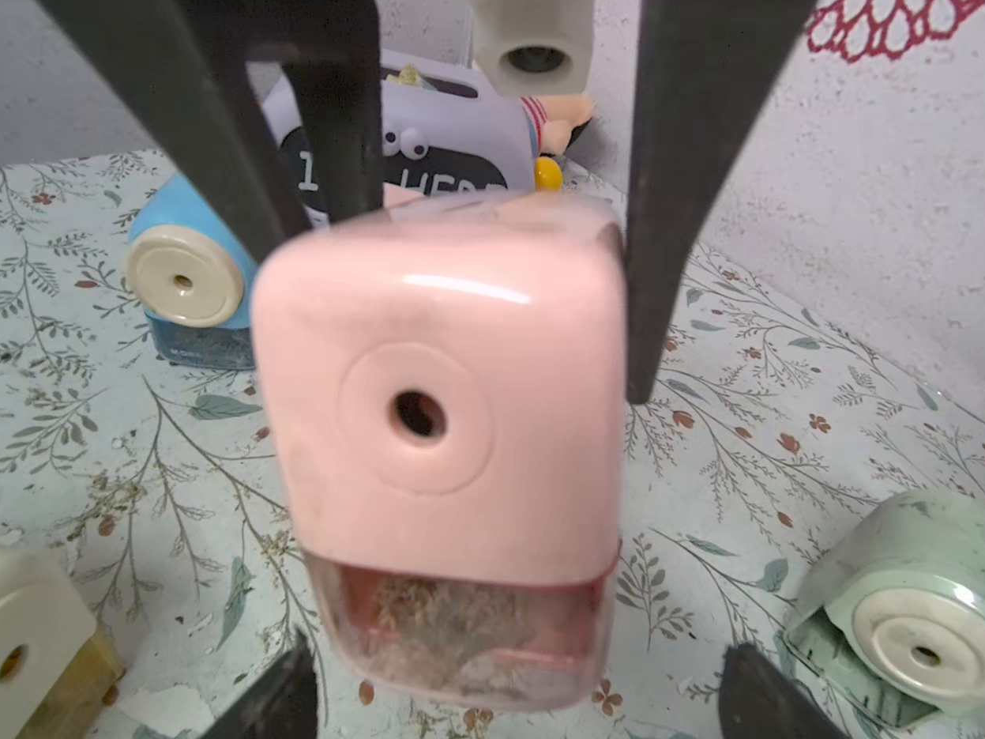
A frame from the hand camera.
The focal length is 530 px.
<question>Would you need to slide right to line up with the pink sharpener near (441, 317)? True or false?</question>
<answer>false</answer>
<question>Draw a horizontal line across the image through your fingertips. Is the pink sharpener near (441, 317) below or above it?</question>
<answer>above</answer>
